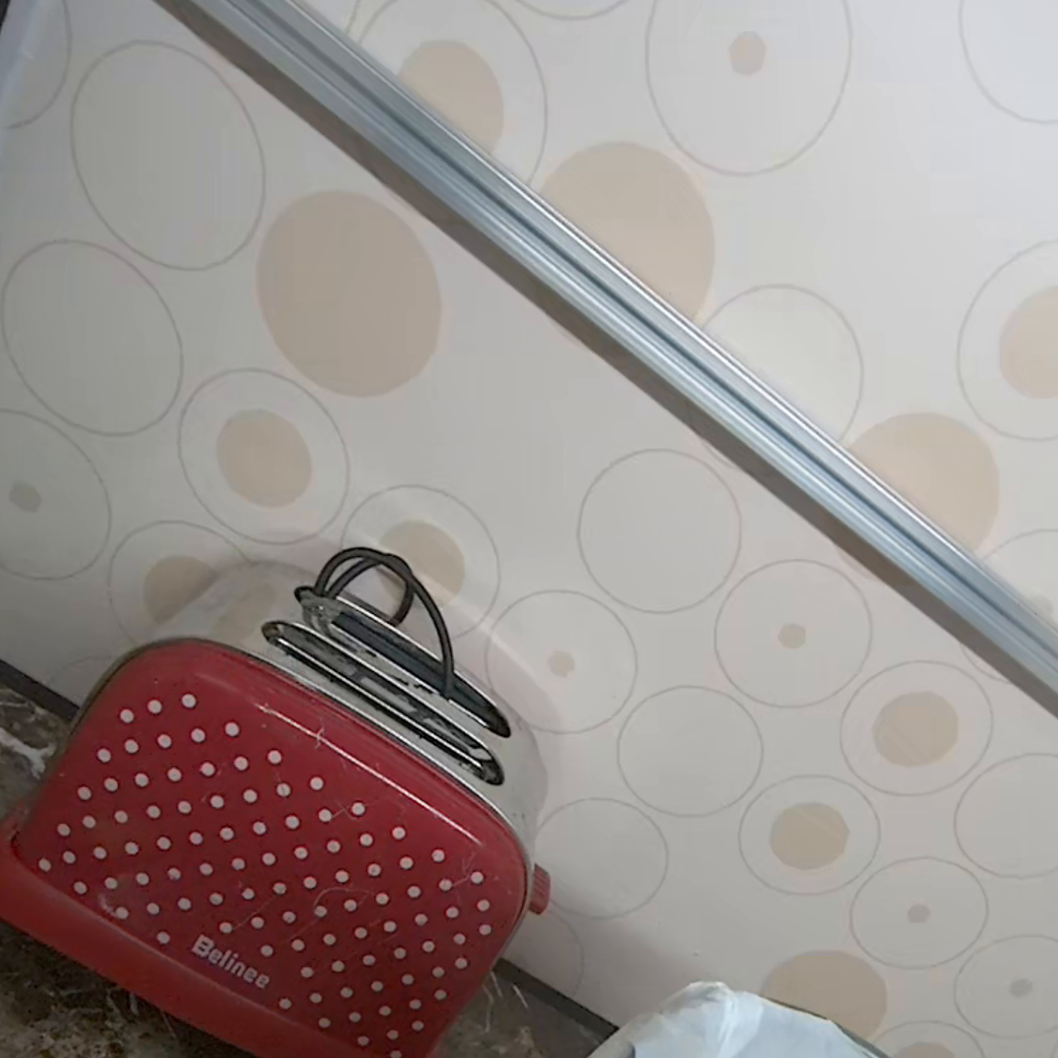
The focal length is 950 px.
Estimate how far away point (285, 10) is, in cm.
46.6
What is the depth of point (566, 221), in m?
0.513
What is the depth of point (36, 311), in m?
0.555
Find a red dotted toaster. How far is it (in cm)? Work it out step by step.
Pixel: (265, 847)
Edges: (104, 679), (514, 927)
Apparent span = sqrt((514 - 104)^2 + (927 - 679)^2) = 479 px
True span ≈ 24.0 cm
Distance = focal length * true span / apparent span = 950 * 24.0 / 479 = 47.6 cm
